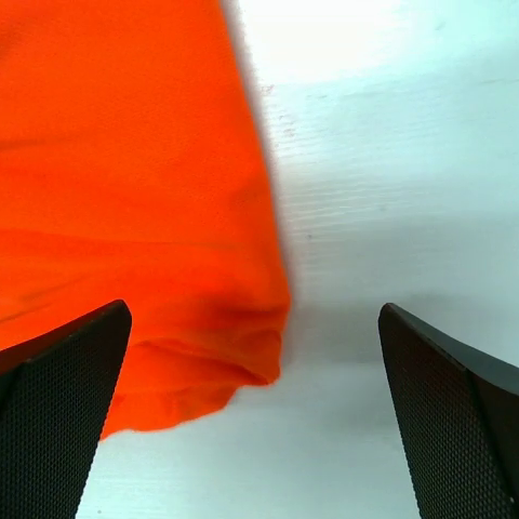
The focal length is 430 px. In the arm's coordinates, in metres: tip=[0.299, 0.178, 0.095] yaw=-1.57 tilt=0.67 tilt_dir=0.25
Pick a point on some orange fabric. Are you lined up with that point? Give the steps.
Orange fabric: pixel (95, 172)
Spot straight below the gripper: (286, 265)
Error right in the image ≈ -0.094 m
Error up in the image ≈ 0.046 m
Image right, in the arm's axes = (cos(yaw), sin(yaw)) = (cos(-1.57), sin(-1.57)) = (0.001, -1.000)
Image up, in the arm's axes = (-sin(yaw), cos(yaw)) = (1.000, 0.001)
Move = error right * image right + error up * image up = -0.094 * (0.001, -1.000) + 0.046 * (1.000, 0.001) = (0.046, 0.094) m
New position = tip + move = (0.299, 0.178) + (0.046, 0.094) = (0.345, 0.272) m
Distance to move = sqrt(0.046^2 + 0.094^2) = 0.105 m
Lined up (within 0.02 m)? 0.105 >= 0.02, so no
